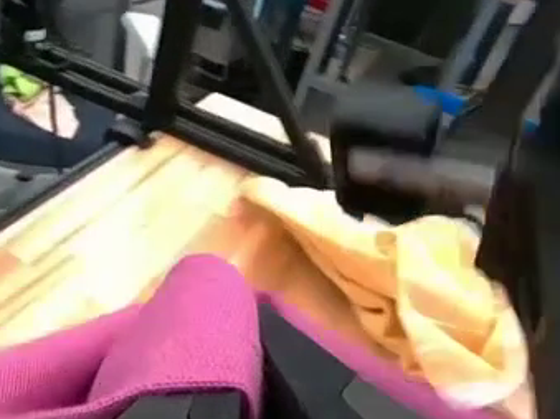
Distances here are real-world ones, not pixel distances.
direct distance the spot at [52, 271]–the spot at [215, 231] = 17.7cm
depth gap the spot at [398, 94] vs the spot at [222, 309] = 10.8cm
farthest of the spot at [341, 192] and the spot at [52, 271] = The spot at [52, 271]
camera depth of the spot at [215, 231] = 55.2cm
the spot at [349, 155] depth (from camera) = 20.5cm
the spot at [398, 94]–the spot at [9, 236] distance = 38.2cm
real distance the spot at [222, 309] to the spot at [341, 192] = 13.4cm
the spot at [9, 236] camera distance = 44.7cm
